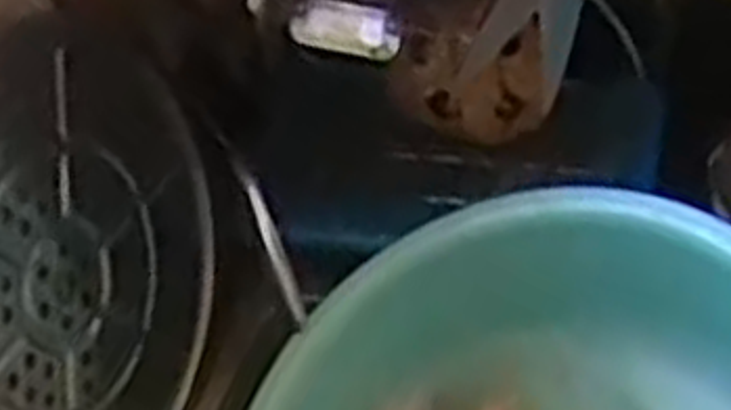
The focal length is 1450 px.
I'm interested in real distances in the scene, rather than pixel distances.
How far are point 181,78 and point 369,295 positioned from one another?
17.5 cm

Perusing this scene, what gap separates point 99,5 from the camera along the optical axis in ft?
2.85

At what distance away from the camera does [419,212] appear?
928 millimetres

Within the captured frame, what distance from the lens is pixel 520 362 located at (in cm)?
87.9

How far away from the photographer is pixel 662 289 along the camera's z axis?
0.82 meters

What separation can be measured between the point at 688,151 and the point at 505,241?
19.6 centimetres

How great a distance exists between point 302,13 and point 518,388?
0.888 feet

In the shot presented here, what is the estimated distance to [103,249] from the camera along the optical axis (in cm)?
83.1

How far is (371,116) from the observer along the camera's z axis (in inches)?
35.85

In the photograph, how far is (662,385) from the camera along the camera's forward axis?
0.86 m

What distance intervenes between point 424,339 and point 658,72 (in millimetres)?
232

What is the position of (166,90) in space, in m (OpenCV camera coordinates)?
(-0.116, -0.067, 0.881)

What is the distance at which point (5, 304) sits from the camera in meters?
0.76

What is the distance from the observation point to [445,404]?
88.2cm

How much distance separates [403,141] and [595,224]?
0.526ft

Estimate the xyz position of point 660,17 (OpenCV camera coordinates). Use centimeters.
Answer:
(18.4, -11.7, 90.1)

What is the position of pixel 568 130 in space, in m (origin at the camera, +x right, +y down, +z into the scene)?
(0.136, -0.050, 0.967)
